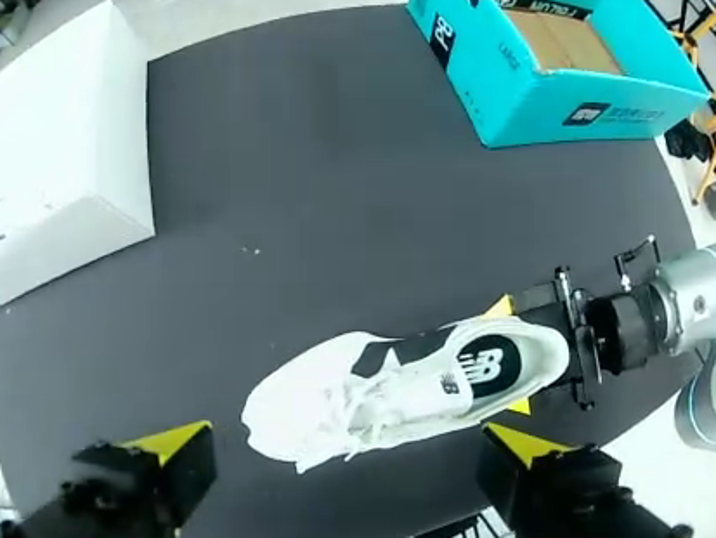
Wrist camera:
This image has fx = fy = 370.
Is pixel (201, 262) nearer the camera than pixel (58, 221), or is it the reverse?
pixel (58, 221)
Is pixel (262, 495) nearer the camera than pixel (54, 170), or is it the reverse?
pixel (54, 170)
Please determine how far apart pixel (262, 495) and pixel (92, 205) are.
roughly 0.33 m
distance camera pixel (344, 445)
roughly 0.26 m
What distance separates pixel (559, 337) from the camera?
roughly 0.26 m
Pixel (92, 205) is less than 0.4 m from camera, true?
yes
